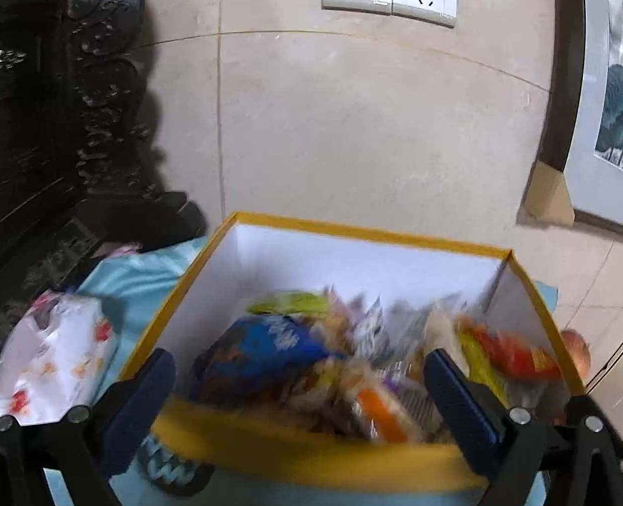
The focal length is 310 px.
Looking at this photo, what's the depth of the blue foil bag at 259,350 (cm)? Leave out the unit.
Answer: 21.2
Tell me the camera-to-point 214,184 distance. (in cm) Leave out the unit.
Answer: 43.1
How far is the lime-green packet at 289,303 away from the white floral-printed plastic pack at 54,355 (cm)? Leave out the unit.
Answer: 24.1
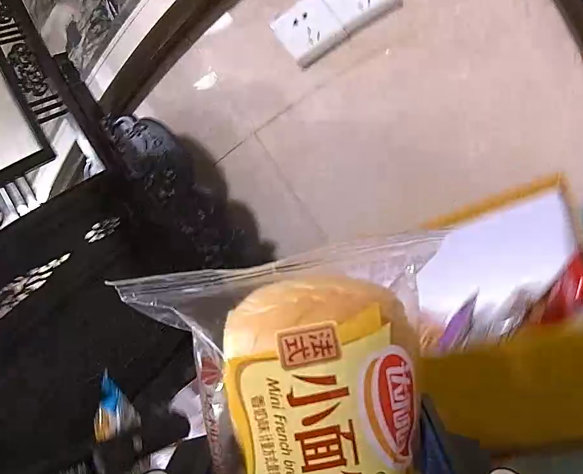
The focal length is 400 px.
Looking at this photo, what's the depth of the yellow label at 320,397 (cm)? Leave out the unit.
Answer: 8.0
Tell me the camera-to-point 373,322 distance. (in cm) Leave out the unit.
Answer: 8.5
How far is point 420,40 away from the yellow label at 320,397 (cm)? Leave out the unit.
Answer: 49.6
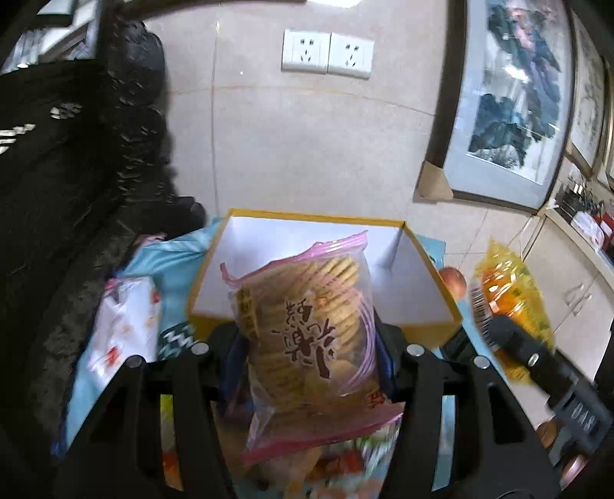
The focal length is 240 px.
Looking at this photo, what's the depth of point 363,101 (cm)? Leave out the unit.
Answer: 40.2
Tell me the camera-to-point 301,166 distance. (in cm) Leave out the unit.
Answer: 47.8
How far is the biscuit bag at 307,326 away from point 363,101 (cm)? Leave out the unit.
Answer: 46.3
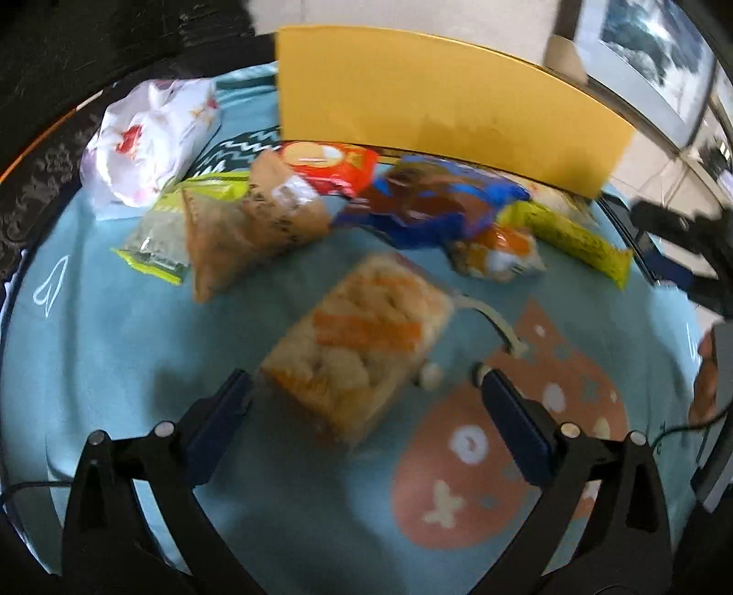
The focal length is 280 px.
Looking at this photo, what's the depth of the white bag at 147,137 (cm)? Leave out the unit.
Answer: 15.3
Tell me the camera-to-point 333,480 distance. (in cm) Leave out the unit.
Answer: 9.6
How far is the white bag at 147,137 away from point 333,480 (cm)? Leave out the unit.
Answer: 26.9
